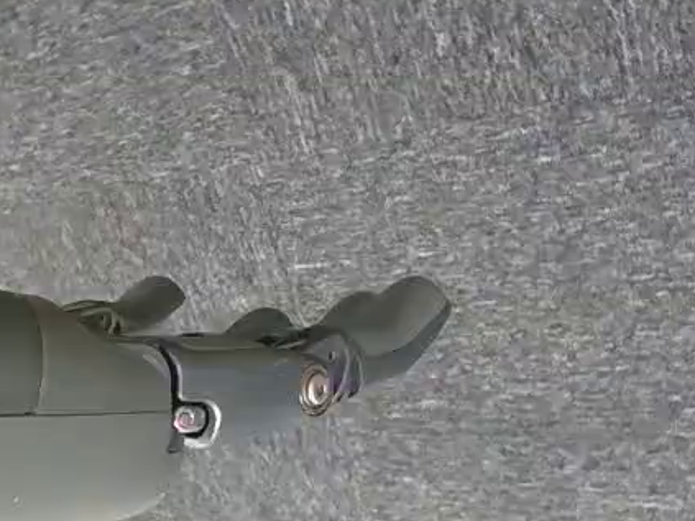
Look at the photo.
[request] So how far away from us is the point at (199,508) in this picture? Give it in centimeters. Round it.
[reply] 93 centimeters
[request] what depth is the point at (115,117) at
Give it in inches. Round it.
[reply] 29 inches
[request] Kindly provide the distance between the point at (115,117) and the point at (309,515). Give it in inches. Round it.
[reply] 20 inches
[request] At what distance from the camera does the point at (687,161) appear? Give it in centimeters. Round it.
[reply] 55 centimeters
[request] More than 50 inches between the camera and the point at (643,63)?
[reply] no
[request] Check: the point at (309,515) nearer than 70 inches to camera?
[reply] yes
